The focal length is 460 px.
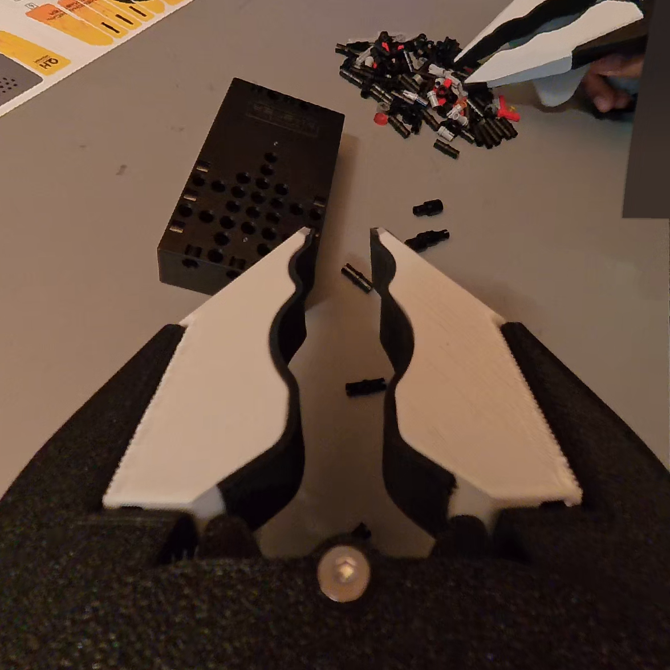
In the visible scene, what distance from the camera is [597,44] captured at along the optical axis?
0.243m

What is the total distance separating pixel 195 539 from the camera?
6.8 centimetres

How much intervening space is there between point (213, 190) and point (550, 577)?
0.562 ft

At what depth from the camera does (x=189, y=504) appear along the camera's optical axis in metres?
0.067

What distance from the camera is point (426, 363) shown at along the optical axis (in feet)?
0.285

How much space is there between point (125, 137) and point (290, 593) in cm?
21.6

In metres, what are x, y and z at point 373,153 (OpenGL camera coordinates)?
(0.022, 0.104, -0.247)

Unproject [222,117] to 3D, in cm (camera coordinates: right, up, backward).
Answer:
(-5.0, 9.8, -19.5)

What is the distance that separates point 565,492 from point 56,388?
6.10 inches

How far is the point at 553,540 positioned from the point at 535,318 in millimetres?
185

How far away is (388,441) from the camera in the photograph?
8.2 cm

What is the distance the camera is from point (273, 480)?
0.241ft

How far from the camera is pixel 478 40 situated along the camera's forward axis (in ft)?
0.919

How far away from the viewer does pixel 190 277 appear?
0.176m

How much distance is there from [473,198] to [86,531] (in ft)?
0.801

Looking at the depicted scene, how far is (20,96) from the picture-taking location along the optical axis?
200 mm

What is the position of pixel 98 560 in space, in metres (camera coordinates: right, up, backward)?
(-0.029, -0.027, -0.061)
